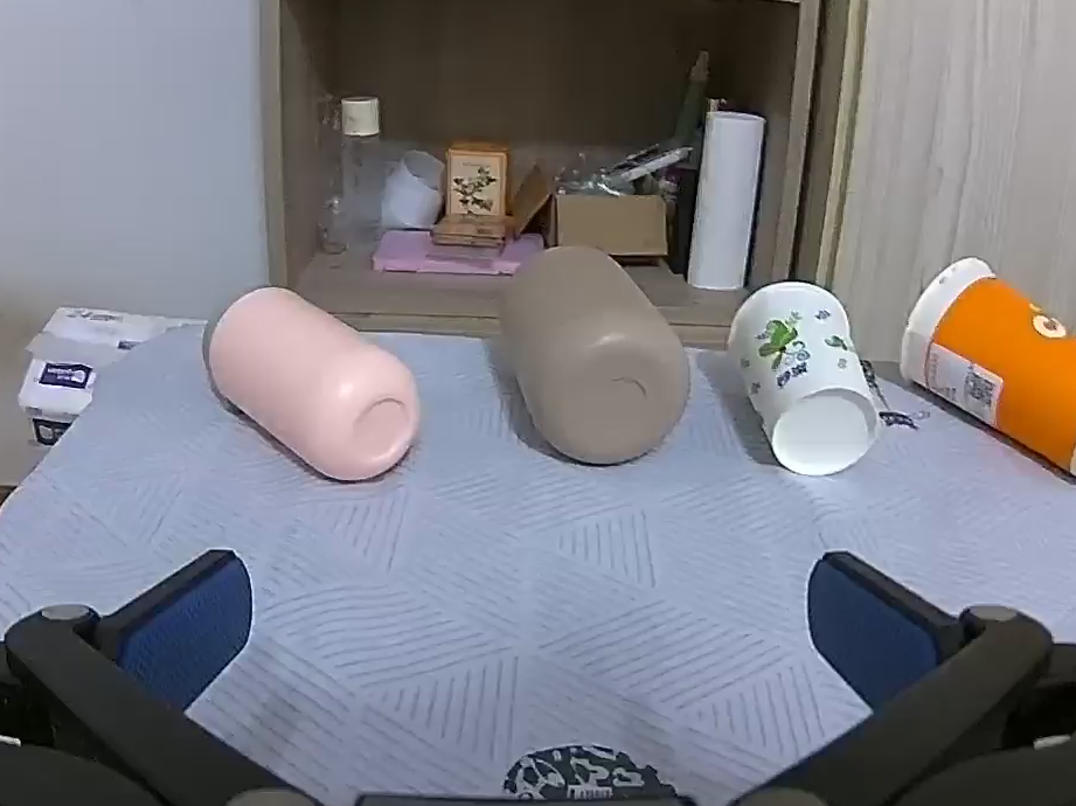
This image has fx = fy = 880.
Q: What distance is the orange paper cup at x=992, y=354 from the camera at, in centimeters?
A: 42.4 centimeters.
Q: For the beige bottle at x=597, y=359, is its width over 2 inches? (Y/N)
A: Y.
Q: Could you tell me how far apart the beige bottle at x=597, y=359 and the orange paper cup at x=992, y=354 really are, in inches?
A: 9.0 inches.
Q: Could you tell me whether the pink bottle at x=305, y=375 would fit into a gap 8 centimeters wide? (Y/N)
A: Y.
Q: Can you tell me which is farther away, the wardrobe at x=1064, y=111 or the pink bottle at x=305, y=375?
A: The wardrobe.
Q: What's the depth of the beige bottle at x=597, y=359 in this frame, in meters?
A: 0.371 meters.
